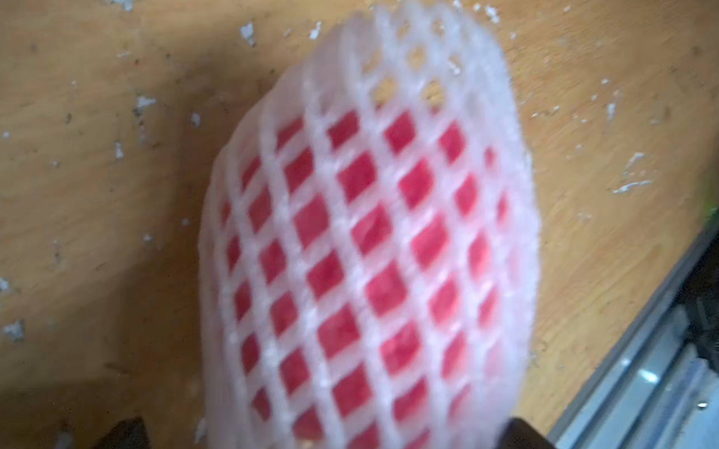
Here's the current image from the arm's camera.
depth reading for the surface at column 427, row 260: 2.9 inches
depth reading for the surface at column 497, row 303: 3.1 inches
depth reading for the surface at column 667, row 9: 13.3 inches
